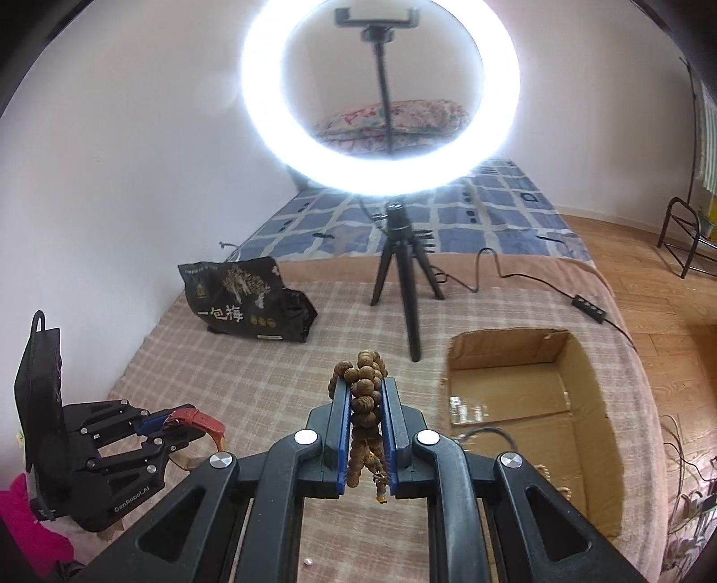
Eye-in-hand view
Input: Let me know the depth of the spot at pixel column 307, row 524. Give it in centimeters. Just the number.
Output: 22.2
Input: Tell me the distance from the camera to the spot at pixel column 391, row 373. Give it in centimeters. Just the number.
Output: 35.3
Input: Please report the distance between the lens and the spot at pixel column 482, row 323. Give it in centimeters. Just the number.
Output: 38.5
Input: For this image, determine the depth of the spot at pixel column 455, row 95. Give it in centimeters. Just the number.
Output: 102.4
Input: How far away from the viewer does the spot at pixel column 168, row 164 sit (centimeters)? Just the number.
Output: 50.4
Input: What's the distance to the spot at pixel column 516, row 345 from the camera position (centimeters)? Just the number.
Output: 29.5
